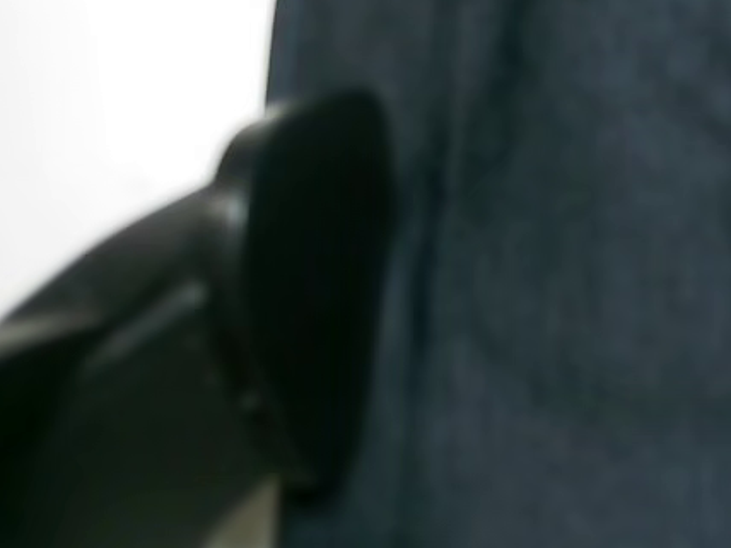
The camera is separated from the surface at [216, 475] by 91 millimeters.
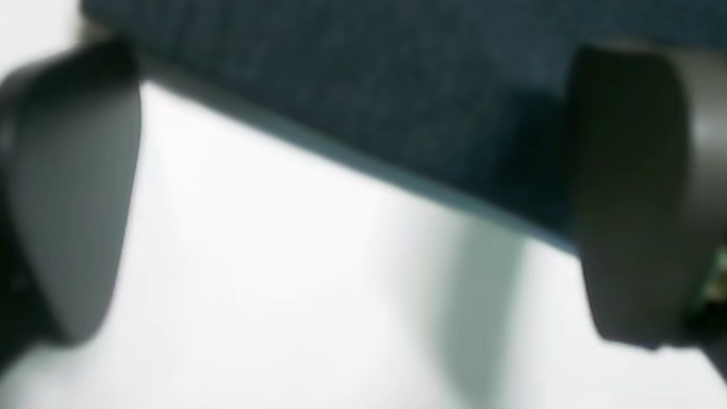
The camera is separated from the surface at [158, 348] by 133 millimeters.
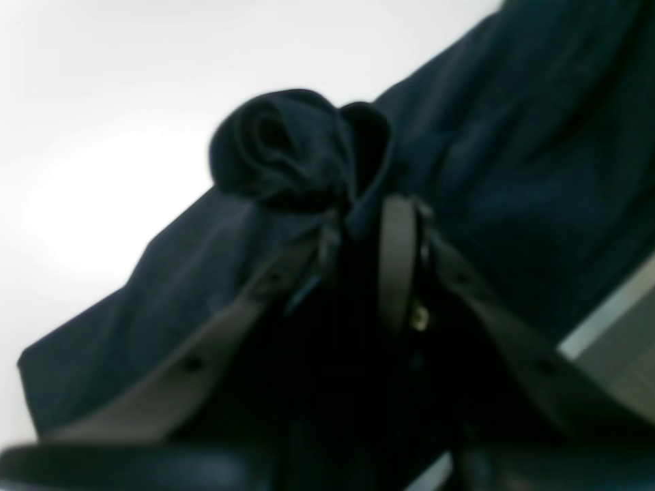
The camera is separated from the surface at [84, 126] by 219 millimeters.
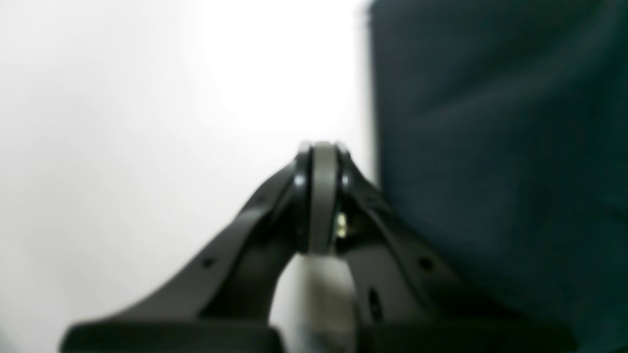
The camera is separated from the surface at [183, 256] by 138 millimeters.
